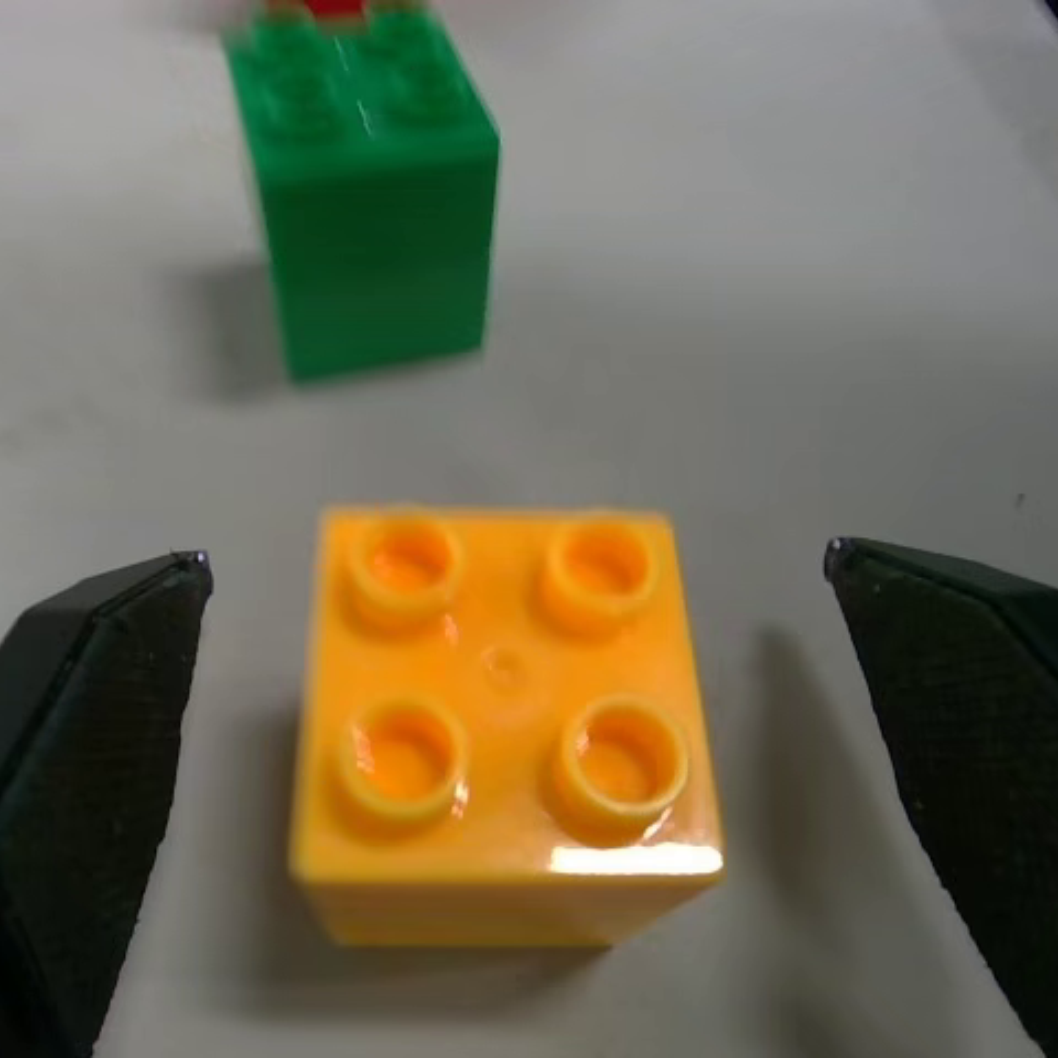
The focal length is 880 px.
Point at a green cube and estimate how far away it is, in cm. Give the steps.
Pixel: (369, 131)
Opposite edges: (260, 202), (496, 156)
Size in pixels = √((496 − 260)² + (202 − 156)²) = 240 px
True size ≈ 3.0 cm
Distance from the camera = focal length × true size / size in pixels = 880 × 3.0 / 240 = 11.0 cm
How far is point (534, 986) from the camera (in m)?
0.086
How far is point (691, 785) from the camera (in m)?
0.072
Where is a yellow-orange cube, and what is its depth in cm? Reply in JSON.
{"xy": [505, 781], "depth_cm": 7.2}
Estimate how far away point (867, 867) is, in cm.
9.2
